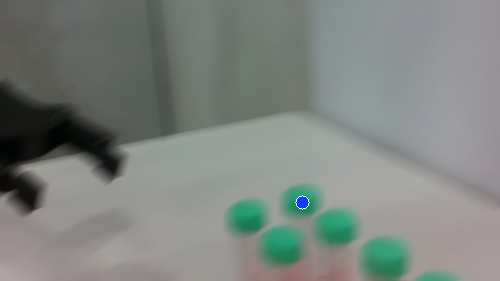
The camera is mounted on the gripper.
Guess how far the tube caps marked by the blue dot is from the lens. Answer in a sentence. In this image, the depth of the tube caps marked by the blue dot is roughly 31.7 cm.
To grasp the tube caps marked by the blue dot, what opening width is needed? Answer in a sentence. The width of the tube caps marked by the blue dot is 1.9 cm.
